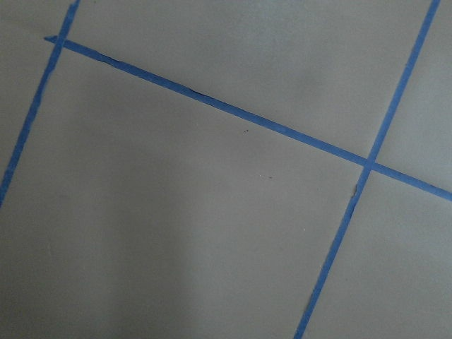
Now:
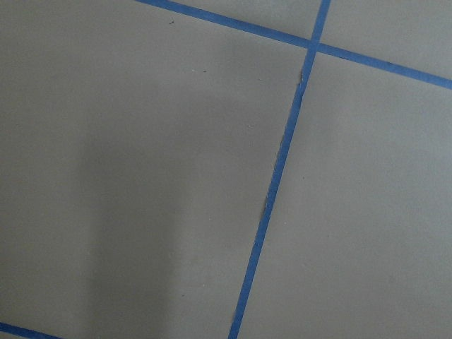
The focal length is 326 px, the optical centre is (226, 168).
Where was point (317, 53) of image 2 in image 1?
[371, 171]
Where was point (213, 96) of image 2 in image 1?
[276, 200]
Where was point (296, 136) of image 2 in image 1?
[344, 242]
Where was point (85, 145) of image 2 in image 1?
[156, 233]
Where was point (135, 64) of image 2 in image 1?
[210, 165]
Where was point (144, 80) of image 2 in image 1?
[216, 179]
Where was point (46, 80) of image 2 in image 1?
[127, 171]
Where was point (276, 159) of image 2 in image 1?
[324, 261]
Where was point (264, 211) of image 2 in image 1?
[308, 305]
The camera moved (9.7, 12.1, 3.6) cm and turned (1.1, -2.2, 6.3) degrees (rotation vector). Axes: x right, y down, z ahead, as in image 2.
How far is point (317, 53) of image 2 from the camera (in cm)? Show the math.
Same point in image 1: (371, 171)
Lens distortion: small
Without the rotation = (371, 171) rotated by (-1.1, 2.2, -6.3) degrees = (386, 160)
Shift in y = 160 - 53 = 107 px
Pixels from centre = 160 - 168 = -8 px
Depth = (focal length · move down - pixels from centre · move ahead) / shift = (326 · 12.1 - (-8) · 3.6) / 107 = (3944.6 - (-28.8)) / 107 = 3973.4 / 107 = 37.1 cm
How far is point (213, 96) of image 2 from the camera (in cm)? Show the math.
Same point in image 1: (276, 200)
Lens distortion: small
Without the rotation = (276, 200) rotated by (-1.1, 2.2, -6.3) degrees = (293, 200)
Shift in y = 200 - 96 = 104 px
Pixels from centre = 200 - 168 = 32 px
Depth = (focal length · move down - pixels from centre · move ahead) / shift = (326 · 12.1 - 32 · 3.6) / 104 = (3944.6 - 115.2) / 104 = 3829.4 / 104 = 36.8 cm
